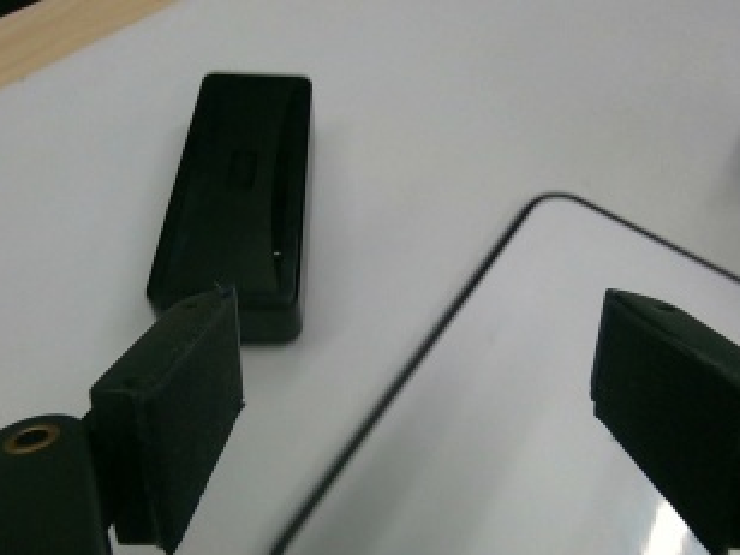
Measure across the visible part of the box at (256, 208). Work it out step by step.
Physical size ≈ 5.0 cm
Opposite edges: (168, 204), (305, 211)
Apparent size = √((305 - 168)² + (211 - 204)²) = 137 px
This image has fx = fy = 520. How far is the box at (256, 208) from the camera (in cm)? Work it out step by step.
Depth = focal length × physical size / apparent size = 520 × 5.0 / 137 = 19.0 cm
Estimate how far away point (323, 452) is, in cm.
17.2
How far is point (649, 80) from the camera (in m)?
0.307
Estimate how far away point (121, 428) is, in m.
0.065
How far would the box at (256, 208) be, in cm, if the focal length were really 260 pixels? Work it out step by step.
Depth = focal length × physical size / apparent size = 260 × 5.0 / 137 = 9.5 cm
